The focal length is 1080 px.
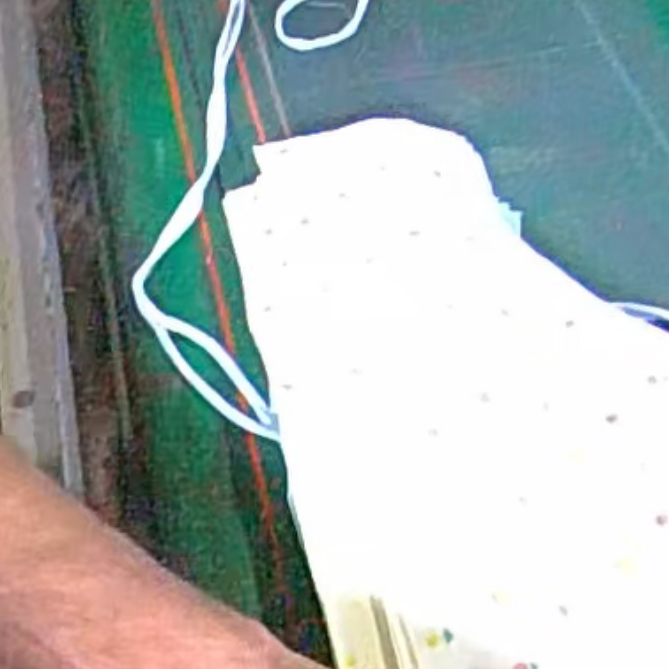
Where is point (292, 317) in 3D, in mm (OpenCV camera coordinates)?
(-20, -8, 528)

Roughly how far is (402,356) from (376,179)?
0.367 feet

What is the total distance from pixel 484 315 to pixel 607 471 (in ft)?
0.303

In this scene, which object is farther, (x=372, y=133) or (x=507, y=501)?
(x=372, y=133)

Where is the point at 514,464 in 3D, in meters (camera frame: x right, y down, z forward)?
(0.078, 0.056, 0.473)

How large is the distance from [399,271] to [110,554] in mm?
220

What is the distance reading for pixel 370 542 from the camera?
460mm

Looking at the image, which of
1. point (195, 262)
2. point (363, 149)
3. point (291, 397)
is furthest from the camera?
point (195, 262)

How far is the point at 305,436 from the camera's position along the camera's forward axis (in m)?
0.490

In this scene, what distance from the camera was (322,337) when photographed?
1.692 ft

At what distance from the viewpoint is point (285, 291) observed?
53.8cm

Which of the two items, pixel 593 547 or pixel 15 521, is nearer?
pixel 15 521

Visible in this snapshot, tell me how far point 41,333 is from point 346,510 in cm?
20.3

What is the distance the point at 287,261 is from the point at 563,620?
0.724 ft

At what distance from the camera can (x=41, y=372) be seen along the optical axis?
1.837ft

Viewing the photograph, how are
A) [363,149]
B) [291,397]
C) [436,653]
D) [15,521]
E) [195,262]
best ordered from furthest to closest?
[195,262], [363,149], [291,397], [436,653], [15,521]

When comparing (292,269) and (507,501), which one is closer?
(507,501)

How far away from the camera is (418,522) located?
0.461m

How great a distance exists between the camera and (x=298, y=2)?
0.754 meters

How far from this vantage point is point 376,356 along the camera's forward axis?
19.85 inches

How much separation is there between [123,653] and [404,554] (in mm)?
140

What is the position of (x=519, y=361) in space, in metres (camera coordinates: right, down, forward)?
(0.085, 0.012, 0.503)

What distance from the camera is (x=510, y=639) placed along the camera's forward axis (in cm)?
43.0
